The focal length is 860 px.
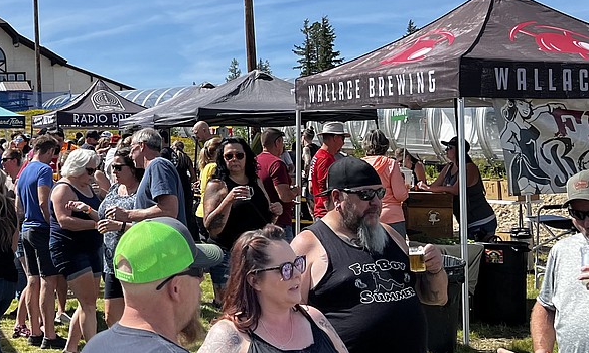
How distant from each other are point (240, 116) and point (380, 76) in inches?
207

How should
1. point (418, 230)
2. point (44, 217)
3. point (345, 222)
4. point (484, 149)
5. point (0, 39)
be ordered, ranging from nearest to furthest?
point (345, 222) < point (44, 217) < point (418, 230) < point (484, 149) < point (0, 39)

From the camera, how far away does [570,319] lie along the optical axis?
139 inches

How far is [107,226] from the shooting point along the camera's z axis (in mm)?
5748

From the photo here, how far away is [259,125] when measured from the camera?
15.3 m

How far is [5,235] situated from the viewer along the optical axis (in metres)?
5.37

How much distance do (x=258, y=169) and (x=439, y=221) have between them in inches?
78.9

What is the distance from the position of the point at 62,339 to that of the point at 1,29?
61045 millimetres

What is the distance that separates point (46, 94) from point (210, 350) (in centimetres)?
3660

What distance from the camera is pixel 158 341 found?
1.89m

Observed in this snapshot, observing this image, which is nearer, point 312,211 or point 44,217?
point 44,217

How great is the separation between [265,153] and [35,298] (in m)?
2.96

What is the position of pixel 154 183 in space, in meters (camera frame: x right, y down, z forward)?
(-0.96, 0.04, 5.83)

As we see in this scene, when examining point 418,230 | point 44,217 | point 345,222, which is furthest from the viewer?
point 418,230

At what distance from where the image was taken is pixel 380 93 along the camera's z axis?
7878 mm

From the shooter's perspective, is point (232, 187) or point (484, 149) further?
point (484, 149)

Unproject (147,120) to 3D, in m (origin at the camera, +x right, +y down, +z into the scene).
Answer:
(-2.37, -0.90, 13.80)

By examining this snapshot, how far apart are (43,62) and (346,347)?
210ft

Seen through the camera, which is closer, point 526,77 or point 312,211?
point 526,77

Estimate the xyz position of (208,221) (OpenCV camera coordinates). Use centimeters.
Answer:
(-72, 38, 722)

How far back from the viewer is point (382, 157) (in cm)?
749

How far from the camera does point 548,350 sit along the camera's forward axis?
3.52 meters

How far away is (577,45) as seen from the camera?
7933mm
